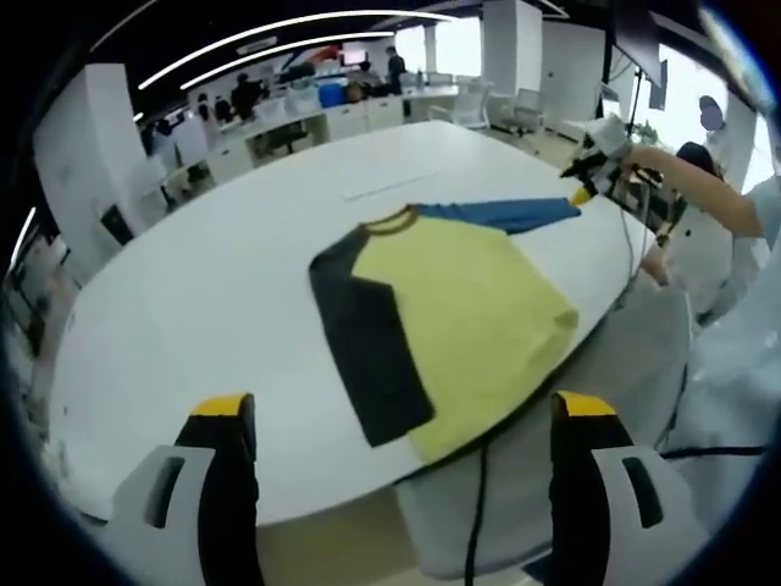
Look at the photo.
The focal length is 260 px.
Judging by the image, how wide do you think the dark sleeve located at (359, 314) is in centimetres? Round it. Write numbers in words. Ten centimetres
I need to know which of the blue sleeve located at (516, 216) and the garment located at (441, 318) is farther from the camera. The blue sleeve
